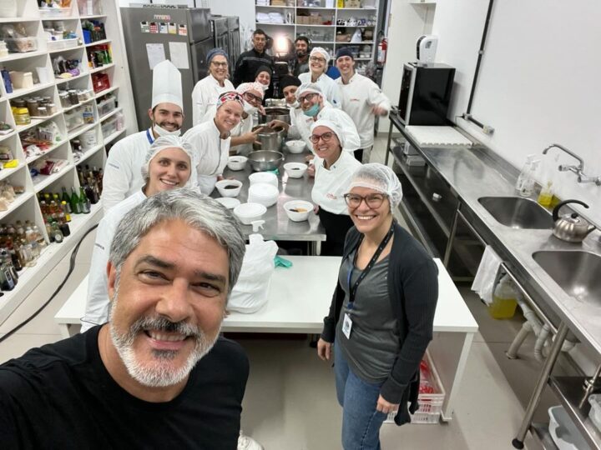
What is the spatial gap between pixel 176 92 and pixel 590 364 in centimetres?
312

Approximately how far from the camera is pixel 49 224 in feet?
11.5

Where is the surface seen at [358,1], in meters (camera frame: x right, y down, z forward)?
(1.20, -4.64, 7.79)

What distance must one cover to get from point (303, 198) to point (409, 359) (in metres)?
1.63

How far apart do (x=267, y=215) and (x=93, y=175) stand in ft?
9.29

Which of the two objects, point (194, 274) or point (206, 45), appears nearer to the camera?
point (194, 274)

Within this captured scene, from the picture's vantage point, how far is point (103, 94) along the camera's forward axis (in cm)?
451

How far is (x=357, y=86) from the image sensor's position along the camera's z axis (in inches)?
165

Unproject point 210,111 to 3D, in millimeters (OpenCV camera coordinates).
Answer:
(-773, -982, 3240)

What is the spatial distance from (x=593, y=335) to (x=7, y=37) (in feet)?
14.2

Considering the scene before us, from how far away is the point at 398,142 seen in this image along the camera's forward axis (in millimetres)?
5043

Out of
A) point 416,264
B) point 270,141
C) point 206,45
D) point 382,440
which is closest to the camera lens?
point 416,264

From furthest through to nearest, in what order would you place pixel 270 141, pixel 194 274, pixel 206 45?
pixel 206 45 → pixel 270 141 → pixel 194 274

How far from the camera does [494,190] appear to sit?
2.89 meters

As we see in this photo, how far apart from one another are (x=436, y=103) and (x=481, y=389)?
10.2 feet

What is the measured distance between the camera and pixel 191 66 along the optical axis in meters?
5.08

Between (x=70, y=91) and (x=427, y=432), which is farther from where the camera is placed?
(x=70, y=91)

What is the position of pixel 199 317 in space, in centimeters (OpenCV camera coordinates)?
(-22, 20, 82)

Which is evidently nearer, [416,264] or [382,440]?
[416,264]

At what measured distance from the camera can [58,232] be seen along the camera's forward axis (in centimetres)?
349

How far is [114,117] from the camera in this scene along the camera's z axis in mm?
4820

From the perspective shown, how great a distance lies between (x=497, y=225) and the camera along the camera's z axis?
2.37 meters

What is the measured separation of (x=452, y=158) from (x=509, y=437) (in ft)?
7.46
